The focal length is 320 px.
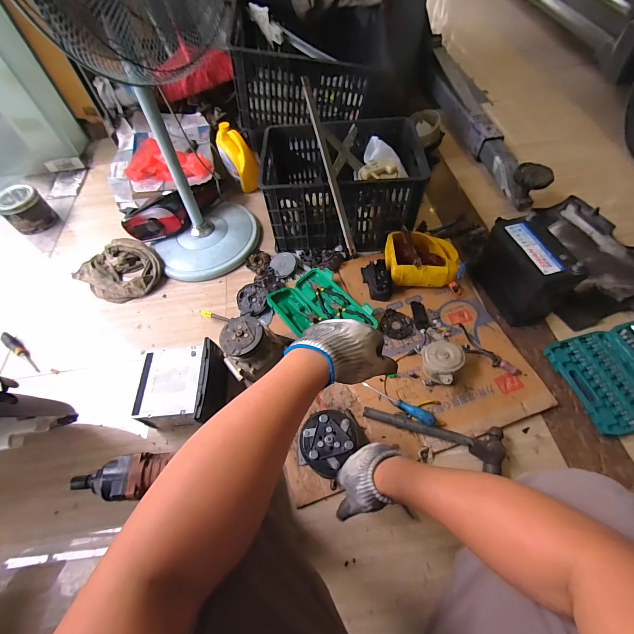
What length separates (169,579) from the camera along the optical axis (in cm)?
21.8

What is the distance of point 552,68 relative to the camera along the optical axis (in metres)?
1.710

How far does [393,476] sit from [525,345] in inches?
28.01

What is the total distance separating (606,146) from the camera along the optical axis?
145.3cm

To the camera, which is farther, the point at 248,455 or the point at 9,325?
the point at 9,325

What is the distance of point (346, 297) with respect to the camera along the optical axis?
1008 mm

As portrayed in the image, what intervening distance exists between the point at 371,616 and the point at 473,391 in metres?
0.547

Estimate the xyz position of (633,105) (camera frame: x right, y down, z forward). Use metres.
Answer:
(1.299, -0.868, 1.329)

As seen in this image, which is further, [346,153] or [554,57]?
[554,57]

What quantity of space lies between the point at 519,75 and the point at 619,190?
1.009m

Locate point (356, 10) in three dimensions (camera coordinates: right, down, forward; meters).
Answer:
(0.137, -1.064, 1.124)

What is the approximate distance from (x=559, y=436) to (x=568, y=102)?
173.2 centimetres

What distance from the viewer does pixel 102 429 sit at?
2.852 feet

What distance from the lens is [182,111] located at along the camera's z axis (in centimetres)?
157.3

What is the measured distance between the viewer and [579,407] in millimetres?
836

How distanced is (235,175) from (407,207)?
2.533 feet

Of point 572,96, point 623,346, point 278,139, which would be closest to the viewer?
point 623,346

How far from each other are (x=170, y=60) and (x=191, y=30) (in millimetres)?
158

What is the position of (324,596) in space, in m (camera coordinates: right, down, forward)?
(0.009, 0.318, 0.368)

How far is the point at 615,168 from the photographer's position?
1.416 metres

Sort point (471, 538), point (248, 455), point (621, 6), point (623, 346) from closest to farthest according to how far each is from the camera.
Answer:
point (248, 455) → point (471, 538) → point (623, 346) → point (621, 6)

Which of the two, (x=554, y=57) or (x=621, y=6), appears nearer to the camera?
(x=621, y=6)

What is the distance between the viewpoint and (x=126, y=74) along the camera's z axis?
0.793 meters
